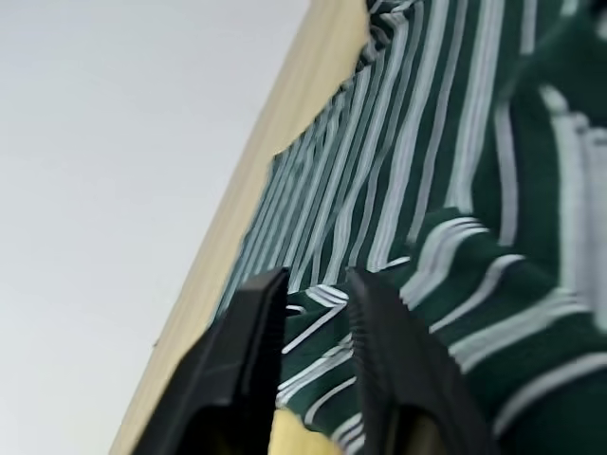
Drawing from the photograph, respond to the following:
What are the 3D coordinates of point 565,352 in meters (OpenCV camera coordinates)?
(0.059, 0.024, 0.065)

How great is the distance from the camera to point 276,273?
0.278 feet

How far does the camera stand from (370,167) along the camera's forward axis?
0.646ft

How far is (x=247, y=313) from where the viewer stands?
2.70 inches

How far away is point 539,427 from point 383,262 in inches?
3.61

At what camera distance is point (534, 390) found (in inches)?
2.56

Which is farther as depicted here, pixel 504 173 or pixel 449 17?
pixel 449 17

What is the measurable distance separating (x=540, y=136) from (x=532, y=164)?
0.012 m

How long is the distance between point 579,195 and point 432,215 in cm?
4.5

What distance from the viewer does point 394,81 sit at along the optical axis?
0.711 ft

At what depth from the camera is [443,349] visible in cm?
6.1

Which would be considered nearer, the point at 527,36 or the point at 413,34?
the point at 527,36

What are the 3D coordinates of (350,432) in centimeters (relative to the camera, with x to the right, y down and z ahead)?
(1.7, 7.3, 11.3)

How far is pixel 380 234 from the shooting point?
0.527 feet

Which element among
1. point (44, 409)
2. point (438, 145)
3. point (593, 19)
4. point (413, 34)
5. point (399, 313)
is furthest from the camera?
point (44, 409)

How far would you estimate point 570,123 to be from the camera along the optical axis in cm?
9.9

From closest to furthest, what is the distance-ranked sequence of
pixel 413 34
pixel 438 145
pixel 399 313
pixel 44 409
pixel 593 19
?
pixel 399 313
pixel 593 19
pixel 438 145
pixel 413 34
pixel 44 409

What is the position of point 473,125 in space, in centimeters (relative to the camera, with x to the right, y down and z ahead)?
(7.8, -5.7, 13.6)

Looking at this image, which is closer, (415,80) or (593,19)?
(593,19)

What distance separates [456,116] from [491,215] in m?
0.067

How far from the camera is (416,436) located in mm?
53

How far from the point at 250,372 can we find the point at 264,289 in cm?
2.3

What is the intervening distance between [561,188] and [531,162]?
0.053 feet
